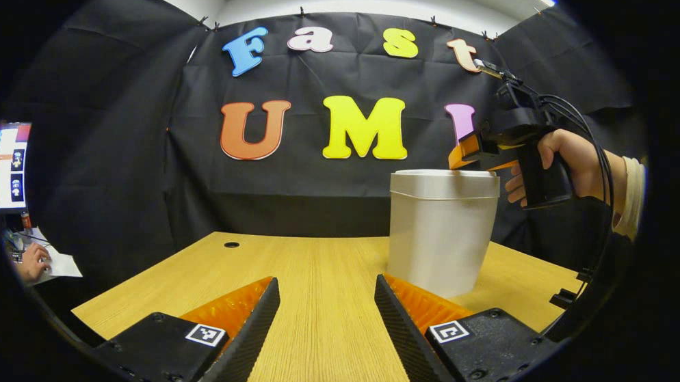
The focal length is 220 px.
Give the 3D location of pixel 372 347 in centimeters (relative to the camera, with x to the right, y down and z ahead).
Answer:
(5.0, 25.2, 23.2)

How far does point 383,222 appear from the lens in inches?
31.92

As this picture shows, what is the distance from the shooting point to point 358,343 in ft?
0.799

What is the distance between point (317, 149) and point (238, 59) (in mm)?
653

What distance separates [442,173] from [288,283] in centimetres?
39.2

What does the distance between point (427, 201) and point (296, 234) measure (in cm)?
58.8

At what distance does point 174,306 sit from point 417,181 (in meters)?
0.492

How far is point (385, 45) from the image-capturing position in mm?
812

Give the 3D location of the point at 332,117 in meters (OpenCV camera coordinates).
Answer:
(-0.025, -0.328, 0.809)

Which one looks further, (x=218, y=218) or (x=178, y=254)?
(x=218, y=218)

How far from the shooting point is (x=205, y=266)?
440mm

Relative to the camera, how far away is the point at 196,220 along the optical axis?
29.87 inches

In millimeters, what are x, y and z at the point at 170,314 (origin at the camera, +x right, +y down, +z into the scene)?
(-280, 239, 224)

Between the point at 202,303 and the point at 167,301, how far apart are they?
0.245ft

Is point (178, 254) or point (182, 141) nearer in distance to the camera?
point (178, 254)

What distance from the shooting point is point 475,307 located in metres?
0.298

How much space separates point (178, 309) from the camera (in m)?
0.245

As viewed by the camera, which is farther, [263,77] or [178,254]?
[263,77]

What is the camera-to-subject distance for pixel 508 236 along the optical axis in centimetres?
81.4

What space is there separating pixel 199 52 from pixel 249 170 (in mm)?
808

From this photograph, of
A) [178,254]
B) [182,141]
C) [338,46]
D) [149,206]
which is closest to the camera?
[178,254]

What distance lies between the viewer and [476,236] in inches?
12.97

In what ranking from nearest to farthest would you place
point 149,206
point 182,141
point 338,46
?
point 149,206 → point 182,141 → point 338,46
